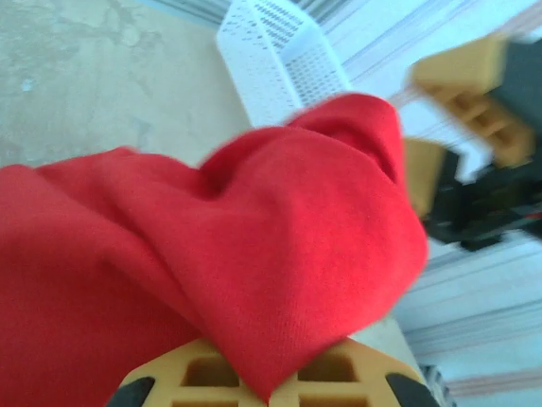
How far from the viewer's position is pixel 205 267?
0.250 feet

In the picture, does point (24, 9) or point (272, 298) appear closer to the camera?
point (272, 298)

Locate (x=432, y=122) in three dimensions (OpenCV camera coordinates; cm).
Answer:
(28.6, -14.3, 65.3)

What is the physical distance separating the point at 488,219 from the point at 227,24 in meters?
0.494

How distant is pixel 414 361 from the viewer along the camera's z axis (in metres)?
0.661

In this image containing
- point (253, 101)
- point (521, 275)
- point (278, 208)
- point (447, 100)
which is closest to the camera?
point (278, 208)

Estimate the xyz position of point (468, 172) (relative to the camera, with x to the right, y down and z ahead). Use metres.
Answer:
(0.339, -0.053, 0.634)

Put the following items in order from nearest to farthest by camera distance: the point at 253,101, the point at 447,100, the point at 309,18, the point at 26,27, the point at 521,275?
the point at 447,100 < the point at 26,27 < the point at 253,101 < the point at 521,275 < the point at 309,18

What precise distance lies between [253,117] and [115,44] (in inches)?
8.39

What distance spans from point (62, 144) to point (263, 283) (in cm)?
31.4

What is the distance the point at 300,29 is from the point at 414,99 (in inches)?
10.04

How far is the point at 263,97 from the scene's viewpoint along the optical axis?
0.529m

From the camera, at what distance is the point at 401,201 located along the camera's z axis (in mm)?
90

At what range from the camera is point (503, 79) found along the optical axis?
0.155 meters

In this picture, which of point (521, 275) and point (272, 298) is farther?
point (521, 275)

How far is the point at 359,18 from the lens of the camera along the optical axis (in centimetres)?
69.3

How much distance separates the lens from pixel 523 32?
566 mm

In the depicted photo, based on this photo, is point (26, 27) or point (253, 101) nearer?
point (26, 27)

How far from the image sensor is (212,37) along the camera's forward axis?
23.62 inches

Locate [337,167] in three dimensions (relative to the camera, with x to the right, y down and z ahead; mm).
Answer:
(16, -9, 91)

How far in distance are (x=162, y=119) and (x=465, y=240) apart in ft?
1.117

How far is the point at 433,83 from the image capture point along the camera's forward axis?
16.7 cm
